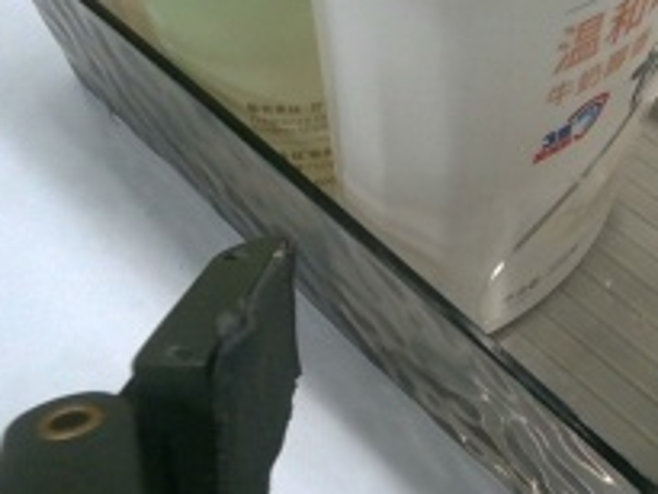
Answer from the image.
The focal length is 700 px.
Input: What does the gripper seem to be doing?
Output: It seems to be reaching for the edge of a tray or box holding toiletry-like containers, perhaps to grip or push it.
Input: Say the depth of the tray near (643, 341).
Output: 204 millimetres
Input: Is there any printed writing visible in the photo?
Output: Yes, there is printed writing visible.
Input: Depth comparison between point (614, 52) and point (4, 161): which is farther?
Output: point (4, 161)
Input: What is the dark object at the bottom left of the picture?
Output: A gripper finger
